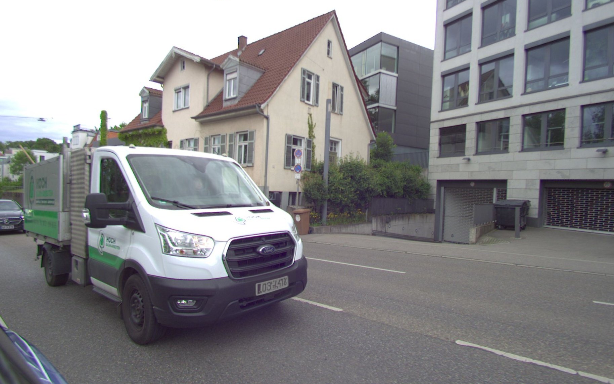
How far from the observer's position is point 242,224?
15.0 ft

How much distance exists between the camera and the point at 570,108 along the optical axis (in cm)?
1674

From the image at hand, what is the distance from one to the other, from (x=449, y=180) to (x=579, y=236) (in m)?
8.93

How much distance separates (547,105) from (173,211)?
20024mm

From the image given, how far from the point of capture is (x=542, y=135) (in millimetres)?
19884

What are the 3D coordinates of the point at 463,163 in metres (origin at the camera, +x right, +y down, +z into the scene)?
(10.04, -1.79, 21.70)

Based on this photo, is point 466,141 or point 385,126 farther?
point 385,126

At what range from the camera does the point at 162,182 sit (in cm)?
579

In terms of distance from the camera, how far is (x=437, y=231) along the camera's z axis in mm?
23444

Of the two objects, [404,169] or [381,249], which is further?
[404,169]

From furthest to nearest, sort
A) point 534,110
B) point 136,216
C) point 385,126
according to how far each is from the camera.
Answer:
point 385,126 > point 534,110 > point 136,216

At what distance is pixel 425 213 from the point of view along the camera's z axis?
23.6 meters

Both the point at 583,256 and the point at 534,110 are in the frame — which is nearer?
the point at 583,256

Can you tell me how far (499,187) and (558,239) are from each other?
11.3 m

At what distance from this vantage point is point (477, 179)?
20.9 metres

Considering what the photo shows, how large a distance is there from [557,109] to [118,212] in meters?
20.7

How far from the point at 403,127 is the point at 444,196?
12715 mm

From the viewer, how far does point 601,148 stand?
50.4ft

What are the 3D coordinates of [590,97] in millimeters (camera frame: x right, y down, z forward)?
(13403, -4336, 16054)

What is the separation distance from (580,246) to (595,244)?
1.15 meters

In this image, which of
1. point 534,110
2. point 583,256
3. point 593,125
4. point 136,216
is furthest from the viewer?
point 593,125

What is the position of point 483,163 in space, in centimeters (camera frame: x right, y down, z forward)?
(1068, -167, 2049)

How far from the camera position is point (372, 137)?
24.6 m
